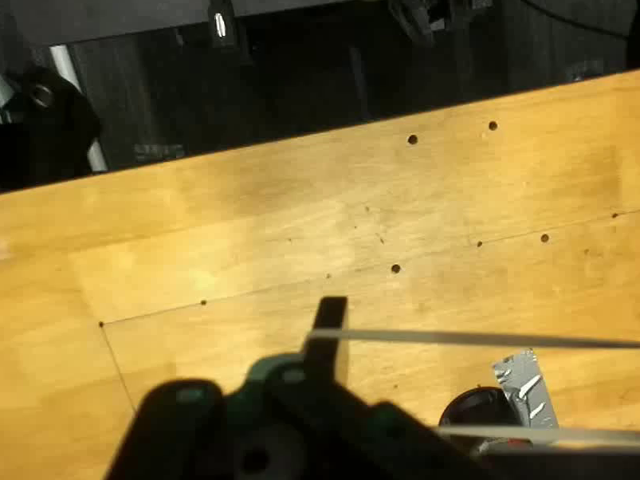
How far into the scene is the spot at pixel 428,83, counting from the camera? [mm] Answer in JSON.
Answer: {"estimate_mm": 1413}
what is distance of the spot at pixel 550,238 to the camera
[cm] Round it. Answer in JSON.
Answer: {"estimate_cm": 58}
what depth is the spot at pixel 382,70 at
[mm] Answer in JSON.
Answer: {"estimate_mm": 1406}
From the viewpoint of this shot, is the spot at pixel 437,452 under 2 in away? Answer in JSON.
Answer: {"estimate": false}
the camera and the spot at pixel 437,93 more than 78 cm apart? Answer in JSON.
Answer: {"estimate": true}
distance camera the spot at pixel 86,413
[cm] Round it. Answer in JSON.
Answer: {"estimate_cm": 66}
